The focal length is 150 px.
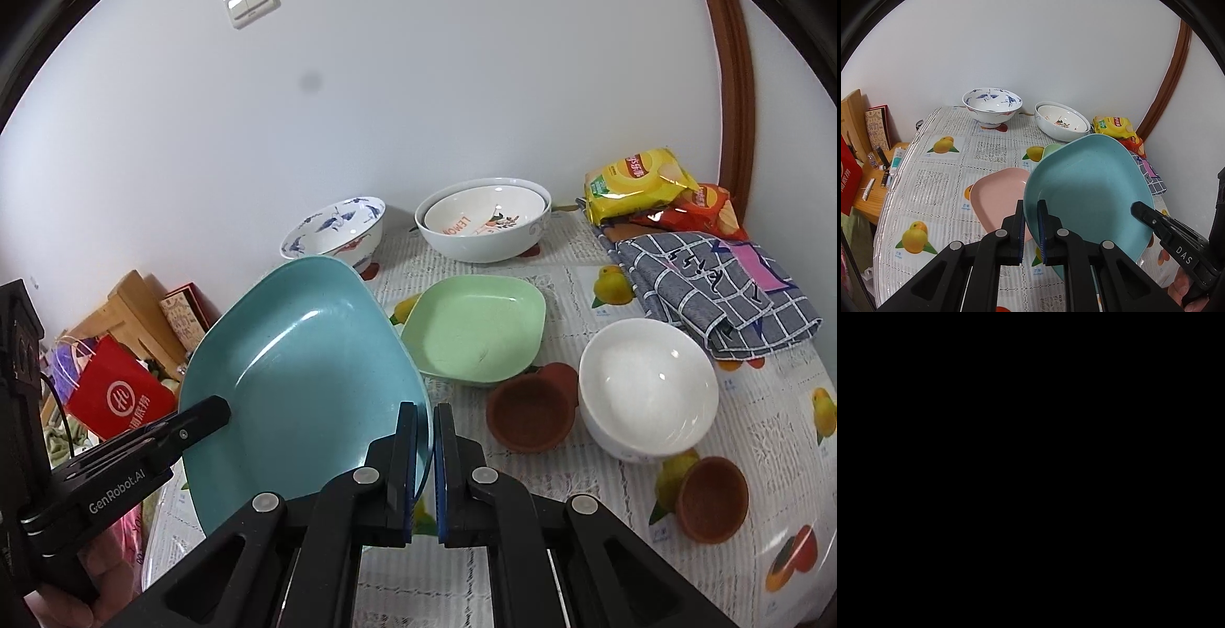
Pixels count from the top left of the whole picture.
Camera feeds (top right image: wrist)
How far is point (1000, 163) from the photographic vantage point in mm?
337

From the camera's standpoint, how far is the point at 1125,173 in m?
0.151

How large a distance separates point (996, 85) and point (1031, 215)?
1.563 ft

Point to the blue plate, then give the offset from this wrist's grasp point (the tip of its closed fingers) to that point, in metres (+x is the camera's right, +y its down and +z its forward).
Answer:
[1088, 189], offset (0.061, -0.011, 0.016)

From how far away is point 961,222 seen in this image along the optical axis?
225 millimetres

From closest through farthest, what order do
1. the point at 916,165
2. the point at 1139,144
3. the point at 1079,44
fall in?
1. the point at 916,165
2. the point at 1079,44
3. the point at 1139,144

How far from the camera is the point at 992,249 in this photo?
63 millimetres

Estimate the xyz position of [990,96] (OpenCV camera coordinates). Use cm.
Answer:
(-13.6, -23.9, 44.9)

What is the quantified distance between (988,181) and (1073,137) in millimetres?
275

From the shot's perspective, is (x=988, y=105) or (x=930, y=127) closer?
(x=930, y=127)

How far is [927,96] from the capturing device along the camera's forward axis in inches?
16.11

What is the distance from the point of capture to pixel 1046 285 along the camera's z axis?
7.27 inches

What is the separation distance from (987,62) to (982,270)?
0.523 m

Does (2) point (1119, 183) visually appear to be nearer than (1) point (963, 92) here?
Yes

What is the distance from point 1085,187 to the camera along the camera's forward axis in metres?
0.146

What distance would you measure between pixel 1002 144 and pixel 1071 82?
34.6 cm

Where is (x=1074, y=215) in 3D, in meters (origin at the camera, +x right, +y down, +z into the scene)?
(0.044, 0.048, 0.136)

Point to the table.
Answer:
(937, 182)

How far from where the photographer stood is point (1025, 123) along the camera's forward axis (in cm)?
48.3
